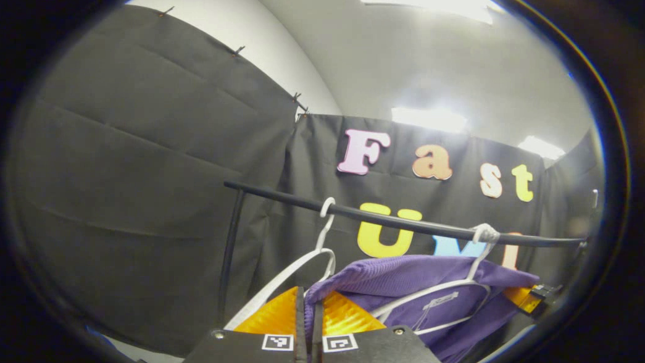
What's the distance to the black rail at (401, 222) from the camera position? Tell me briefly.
The z-distance from the camera to the black rail at (401, 222) is 27.8 cm.

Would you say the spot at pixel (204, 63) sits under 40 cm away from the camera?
No

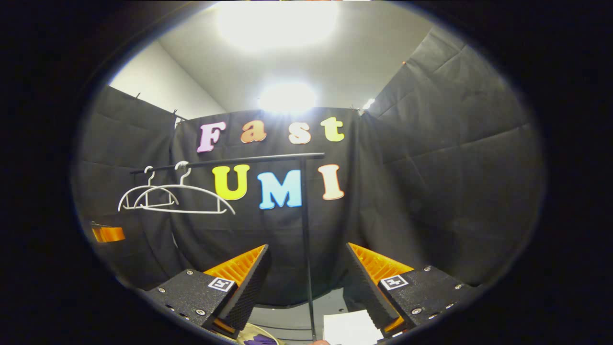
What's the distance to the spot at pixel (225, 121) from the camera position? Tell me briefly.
The z-distance from the camera to the spot at pixel (225, 121) is 118.7 cm.

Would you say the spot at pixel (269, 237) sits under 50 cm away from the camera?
No

